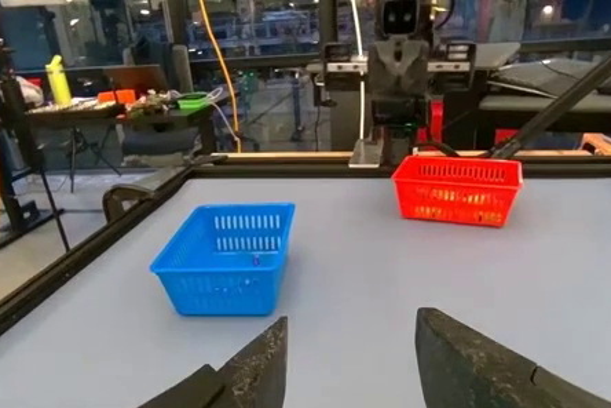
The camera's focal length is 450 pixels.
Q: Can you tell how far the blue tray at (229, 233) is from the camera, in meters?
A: 0.511 m
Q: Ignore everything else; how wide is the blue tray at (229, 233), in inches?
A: 4.6 in
